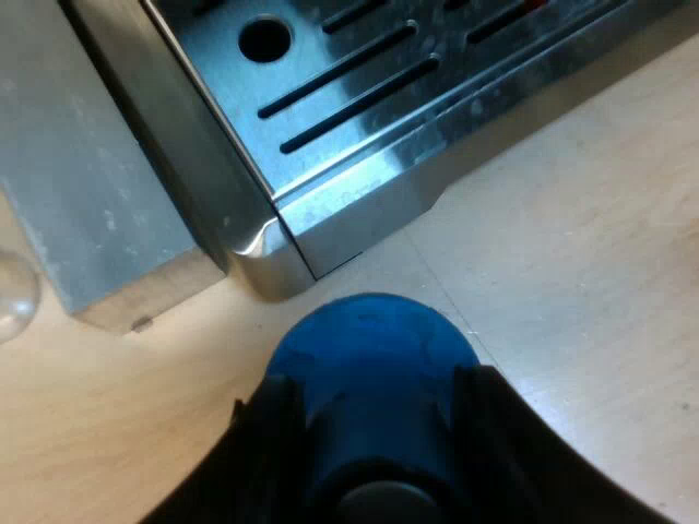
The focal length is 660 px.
Which sits closer to the camera, the spot at [642, 308] or the blue tamper near [366, 349], in this frame?
[a] the blue tamper near [366, 349] [b] the spot at [642, 308]
a
how much further is the wooden counter near [568, 273] than the espresso machine near [360, 109] from the cam
[a] 30 mm [b] 14 mm [c] 45 mm [d] 21 mm
c
Depth to the spot at [649, 152], please.
[a] 296 mm [b] 140 mm [c] 626 mm
a
How much more distant than the spot at [193, 93] is the spot at [626, 121]?
[a] 55 mm [b] 93 mm
a
Distance, the wooden counter near [568, 273] to the spot at [321, 119]?
[a] 207 mm [b] 340 mm [c] 559 mm [d] 126 mm
d
How far off is the spot at [321, 119] from whoever took this picture?
[a] 89 mm [b] 146 mm [c] 239 mm
c
